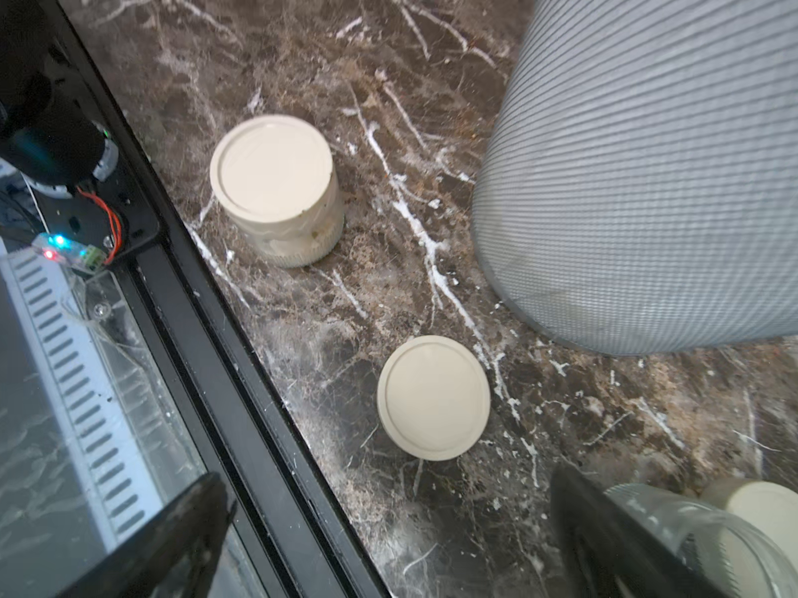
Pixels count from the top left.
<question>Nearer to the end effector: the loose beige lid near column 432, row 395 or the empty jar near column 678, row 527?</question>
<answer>the loose beige lid</answer>
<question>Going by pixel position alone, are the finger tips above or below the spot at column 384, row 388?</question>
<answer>below</answer>
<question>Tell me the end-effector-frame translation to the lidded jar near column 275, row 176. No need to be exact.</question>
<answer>3 inches left / 2 inches up / 6 inches forward</answer>
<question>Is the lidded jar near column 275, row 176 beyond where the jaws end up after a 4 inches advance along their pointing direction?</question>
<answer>yes</answer>
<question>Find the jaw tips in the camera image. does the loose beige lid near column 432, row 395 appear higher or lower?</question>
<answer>higher</answer>
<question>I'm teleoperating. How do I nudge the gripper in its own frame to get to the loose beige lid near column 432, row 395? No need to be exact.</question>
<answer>1 inch right / 3 inches down / 5 inches forward</answer>
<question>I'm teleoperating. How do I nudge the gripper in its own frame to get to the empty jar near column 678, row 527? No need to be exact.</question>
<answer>6 inches right / 4 inches down / 2 inches forward</answer>
